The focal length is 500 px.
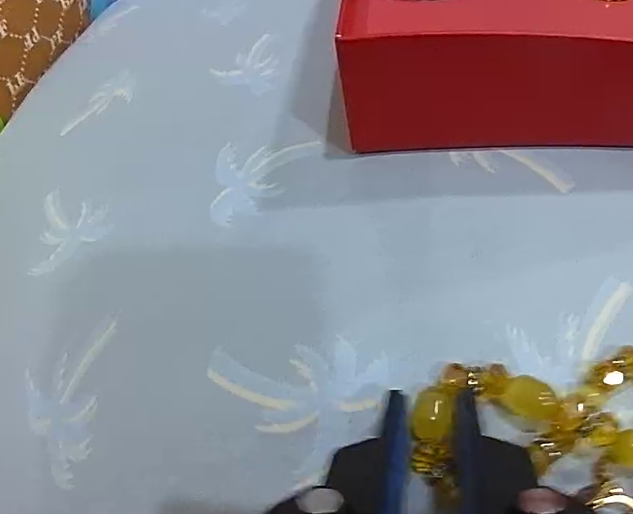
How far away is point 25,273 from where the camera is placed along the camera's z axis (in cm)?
18.2

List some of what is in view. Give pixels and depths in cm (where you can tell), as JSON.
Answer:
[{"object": "red box", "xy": [586, 104], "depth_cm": 15.1}, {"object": "round table", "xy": [144, 275], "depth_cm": 16.9}, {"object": "chunky yellow glass bracelet", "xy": [561, 418]}]

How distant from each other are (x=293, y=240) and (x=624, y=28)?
0.223m

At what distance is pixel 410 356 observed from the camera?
0.134m

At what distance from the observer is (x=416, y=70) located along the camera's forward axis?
5.93 inches

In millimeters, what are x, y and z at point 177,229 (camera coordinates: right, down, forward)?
(-51, -10, 179)

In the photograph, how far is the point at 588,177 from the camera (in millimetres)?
160

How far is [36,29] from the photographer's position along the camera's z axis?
28.9cm

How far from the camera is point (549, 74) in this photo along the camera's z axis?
0.472 ft

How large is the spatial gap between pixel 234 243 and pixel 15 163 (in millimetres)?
159

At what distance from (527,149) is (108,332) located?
0.531 ft

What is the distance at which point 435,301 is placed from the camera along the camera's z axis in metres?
0.142

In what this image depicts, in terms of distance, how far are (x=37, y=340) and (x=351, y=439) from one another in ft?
0.390

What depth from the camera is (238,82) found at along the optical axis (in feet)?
0.761

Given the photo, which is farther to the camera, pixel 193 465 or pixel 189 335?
pixel 189 335

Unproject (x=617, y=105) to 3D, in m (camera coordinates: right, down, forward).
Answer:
(0.103, -0.055, 0.148)

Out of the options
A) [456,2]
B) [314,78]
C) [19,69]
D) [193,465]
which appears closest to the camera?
[193,465]
